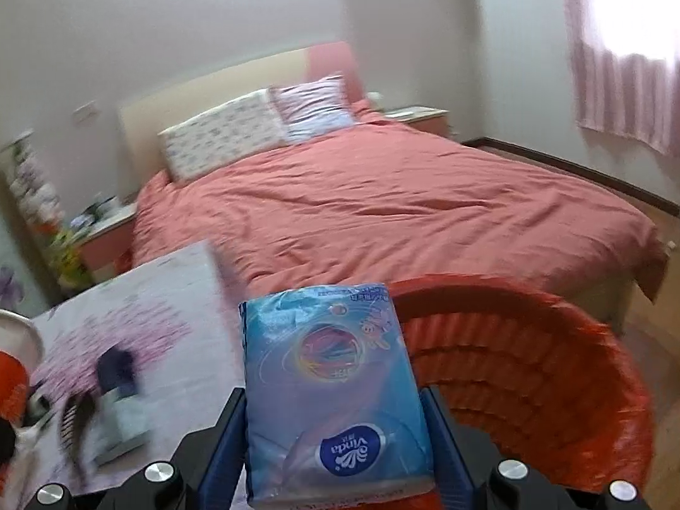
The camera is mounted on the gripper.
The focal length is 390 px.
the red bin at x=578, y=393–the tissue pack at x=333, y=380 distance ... 28.6 cm.
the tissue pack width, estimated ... 4.5 cm.
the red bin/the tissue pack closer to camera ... The tissue pack.
